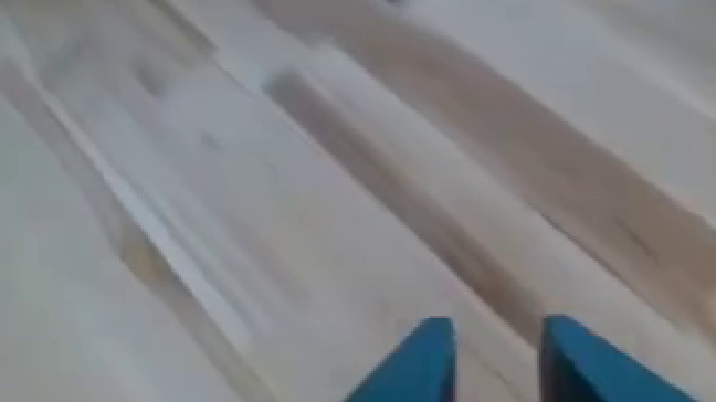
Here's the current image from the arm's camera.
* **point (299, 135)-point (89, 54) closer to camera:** point (299, 135)
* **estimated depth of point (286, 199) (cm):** 33.9
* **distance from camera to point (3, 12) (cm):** 46.3
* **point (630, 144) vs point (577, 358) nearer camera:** point (577, 358)
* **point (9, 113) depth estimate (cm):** 41.4
